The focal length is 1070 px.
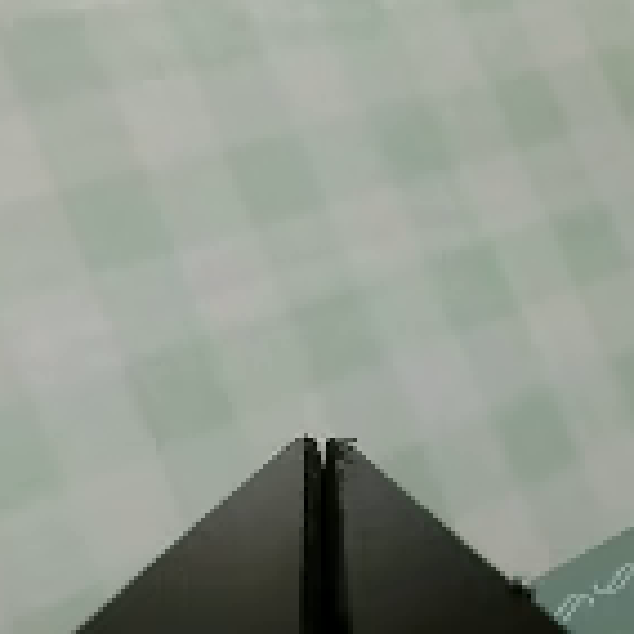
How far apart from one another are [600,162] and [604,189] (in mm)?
15

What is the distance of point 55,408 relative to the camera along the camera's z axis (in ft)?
1.39

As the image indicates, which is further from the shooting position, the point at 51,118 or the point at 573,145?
the point at 573,145

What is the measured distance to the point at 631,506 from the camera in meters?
0.52

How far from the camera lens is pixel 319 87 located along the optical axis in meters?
0.51

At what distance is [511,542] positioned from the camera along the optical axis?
0.49 meters

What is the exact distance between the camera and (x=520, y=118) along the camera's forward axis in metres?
0.55

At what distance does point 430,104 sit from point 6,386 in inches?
9.76

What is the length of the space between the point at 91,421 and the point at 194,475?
0.154 ft

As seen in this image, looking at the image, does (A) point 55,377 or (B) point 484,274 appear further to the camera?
(B) point 484,274

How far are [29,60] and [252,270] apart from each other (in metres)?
0.13

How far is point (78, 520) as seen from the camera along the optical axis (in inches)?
16.39

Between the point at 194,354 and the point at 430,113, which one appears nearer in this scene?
the point at 194,354

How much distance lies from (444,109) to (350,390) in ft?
0.51

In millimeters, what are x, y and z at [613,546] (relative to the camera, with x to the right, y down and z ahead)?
(141, 109, 507)

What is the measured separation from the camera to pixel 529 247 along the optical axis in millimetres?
532

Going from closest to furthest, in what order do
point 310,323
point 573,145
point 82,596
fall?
point 82,596
point 310,323
point 573,145

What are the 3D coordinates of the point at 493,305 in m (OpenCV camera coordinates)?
(0.085, -0.005, 0.515)

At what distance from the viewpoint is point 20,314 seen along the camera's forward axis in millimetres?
428

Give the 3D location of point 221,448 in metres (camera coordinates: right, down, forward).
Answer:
(-0.040, 0.055, 0.445)

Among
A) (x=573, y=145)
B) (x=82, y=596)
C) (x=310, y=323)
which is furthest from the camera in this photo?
(x=573, y=145)

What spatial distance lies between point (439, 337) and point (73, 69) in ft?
0.66

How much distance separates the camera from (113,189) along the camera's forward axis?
1.496 ft
